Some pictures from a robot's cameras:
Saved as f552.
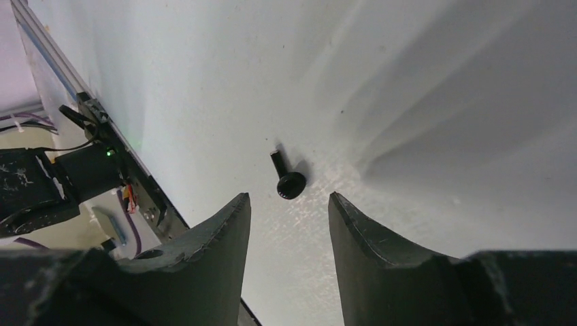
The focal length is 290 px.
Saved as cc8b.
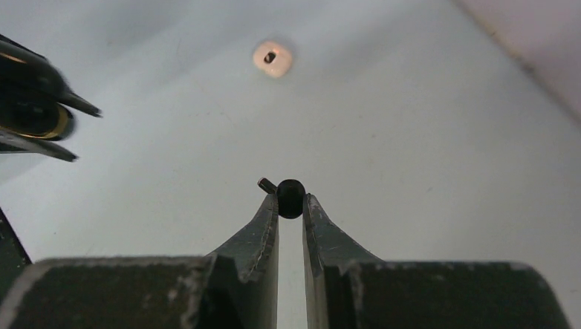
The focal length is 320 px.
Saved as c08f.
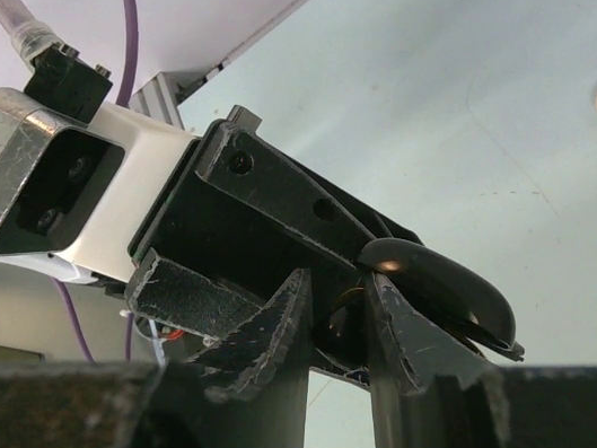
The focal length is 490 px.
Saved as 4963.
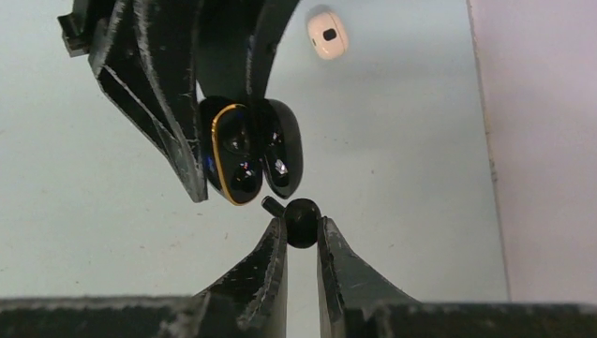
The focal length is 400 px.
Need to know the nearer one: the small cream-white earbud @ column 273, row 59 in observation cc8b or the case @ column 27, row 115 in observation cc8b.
That's the case.
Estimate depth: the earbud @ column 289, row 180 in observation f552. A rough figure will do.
173 mm.
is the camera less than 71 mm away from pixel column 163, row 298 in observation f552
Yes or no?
Yes
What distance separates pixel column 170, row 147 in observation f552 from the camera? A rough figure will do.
It's 282 mm away.
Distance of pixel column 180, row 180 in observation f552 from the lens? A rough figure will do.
301 mm from the camera.
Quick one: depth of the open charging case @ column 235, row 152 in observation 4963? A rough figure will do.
About 181 mm.
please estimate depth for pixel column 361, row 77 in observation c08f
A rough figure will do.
The depth is 535 mm.
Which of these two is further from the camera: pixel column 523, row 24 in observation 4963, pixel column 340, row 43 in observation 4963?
Pixel column 523, row 24 in observation 4963 lies farther out.
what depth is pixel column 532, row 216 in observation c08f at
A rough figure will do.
Estimated at 405 mm.
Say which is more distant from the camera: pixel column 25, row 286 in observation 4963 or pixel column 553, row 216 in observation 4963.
The more distant is pixel column 553, row 216 in observation 4963.
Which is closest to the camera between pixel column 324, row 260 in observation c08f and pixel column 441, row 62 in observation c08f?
Pixel column 324, row 260 in observation c08f, it seems.
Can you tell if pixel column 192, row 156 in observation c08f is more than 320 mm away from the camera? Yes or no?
No
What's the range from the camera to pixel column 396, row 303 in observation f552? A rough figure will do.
Its depth is about 57 mm.
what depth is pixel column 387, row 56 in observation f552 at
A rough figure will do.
114 mm.
